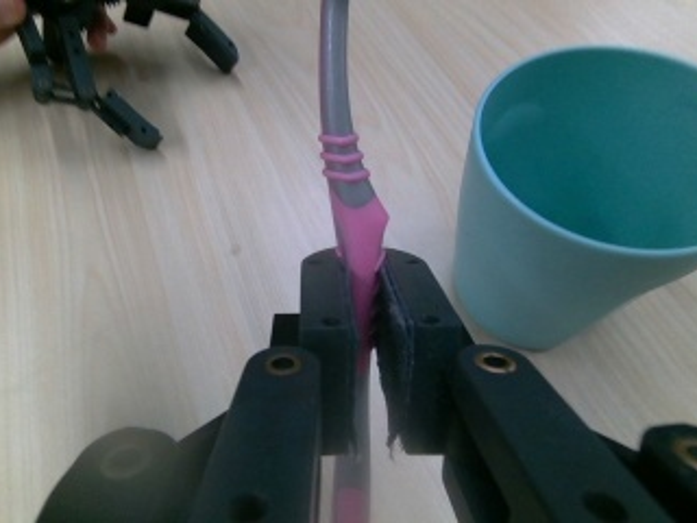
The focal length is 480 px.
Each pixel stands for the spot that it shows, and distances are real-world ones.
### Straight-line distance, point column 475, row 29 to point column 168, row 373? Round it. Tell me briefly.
Just about 30 cm.

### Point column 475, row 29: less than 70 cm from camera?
Yep.

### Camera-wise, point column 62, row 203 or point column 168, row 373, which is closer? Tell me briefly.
Looks like point column 168, row 373.

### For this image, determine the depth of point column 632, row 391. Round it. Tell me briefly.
That's 21 cm.

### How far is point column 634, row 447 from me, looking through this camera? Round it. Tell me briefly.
I'd estimate 20 cm.

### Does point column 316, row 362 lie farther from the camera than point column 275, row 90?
Nope.

